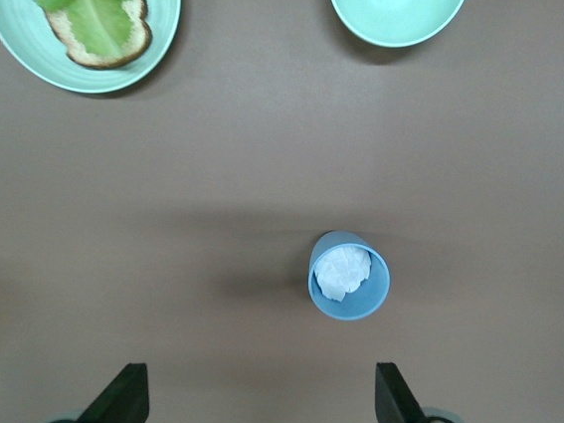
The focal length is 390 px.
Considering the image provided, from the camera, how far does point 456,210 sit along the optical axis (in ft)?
1.504

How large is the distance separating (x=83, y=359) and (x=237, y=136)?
1.173 ft

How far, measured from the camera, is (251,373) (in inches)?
19.84

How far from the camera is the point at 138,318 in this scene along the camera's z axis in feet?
1.612

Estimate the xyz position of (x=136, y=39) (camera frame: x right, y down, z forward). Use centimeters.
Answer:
(-15.2, -18.0, 40.9)

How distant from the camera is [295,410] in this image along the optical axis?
514 millimetres

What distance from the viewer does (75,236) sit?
471 mm

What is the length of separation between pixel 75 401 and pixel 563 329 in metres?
0.657

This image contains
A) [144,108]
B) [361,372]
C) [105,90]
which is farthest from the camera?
[361,372]

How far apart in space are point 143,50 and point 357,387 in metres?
0.486

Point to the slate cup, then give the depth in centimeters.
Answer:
[371, 296], 39.5 centimeters

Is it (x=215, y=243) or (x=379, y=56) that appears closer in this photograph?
(x=379, y=56)

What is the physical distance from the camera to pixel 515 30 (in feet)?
1.377

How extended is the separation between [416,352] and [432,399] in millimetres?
76

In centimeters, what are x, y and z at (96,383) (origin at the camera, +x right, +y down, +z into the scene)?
(-24.9, 23.2, 51.1)

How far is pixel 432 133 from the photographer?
1.449 ft

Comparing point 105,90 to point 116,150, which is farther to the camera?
point 116,150

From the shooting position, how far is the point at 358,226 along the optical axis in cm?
46.4
